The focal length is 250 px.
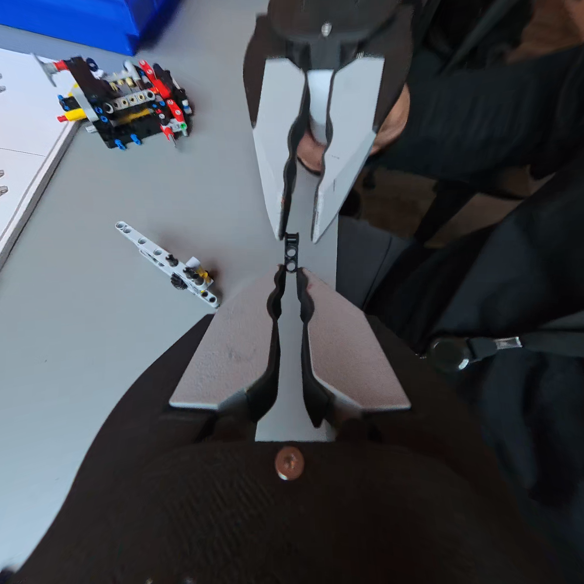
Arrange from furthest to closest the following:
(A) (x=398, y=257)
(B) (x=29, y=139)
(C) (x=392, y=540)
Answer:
(A) (x=398, y=257) > (B) (x=29, y=139) > (C) (x=392, y=540)

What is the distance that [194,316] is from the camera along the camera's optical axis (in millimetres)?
208

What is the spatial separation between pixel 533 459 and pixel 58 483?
1.040 ft

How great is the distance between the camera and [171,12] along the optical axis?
340 millimetres

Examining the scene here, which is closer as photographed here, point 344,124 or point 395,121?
point 344,124

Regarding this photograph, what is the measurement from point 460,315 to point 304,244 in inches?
6.19

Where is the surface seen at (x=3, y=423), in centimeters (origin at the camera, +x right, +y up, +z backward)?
(-19.5, -8.9, -16.5)

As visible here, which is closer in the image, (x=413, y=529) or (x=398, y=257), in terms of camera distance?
(x=413, y=529)

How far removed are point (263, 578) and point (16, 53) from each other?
48.4 centimetres

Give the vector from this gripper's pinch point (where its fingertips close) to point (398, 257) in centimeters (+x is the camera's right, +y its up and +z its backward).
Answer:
(16.3, 3.8, -22.5)

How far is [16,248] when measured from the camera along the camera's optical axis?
204 millimetres

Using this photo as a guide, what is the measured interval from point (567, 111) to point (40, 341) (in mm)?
500

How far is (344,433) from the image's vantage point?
0.058 metres

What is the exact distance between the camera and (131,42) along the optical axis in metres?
0.290

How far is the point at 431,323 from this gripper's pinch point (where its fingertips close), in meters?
0.164

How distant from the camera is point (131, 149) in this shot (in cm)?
25.4

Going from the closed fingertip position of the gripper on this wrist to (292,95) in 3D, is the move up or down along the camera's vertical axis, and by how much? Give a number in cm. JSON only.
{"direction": "up", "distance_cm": 9.5}

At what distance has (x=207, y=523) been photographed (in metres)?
0.042

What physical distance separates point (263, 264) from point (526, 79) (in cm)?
31.9

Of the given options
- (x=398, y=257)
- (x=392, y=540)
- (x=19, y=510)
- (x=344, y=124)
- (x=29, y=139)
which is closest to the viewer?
(x=392, y=540)

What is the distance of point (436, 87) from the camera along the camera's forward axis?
0.833 feet

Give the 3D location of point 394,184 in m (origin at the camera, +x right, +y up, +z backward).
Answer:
(0.518, 0.545, -1.241)

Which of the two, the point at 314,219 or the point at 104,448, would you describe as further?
the point at 314,219

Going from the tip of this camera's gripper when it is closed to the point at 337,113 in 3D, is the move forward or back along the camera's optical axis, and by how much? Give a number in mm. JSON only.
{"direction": "back", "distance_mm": 21}

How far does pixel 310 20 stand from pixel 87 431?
293 mm

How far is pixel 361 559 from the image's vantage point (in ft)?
0.127

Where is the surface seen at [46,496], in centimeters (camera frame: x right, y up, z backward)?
(-15.7, -13.1, -15.6)
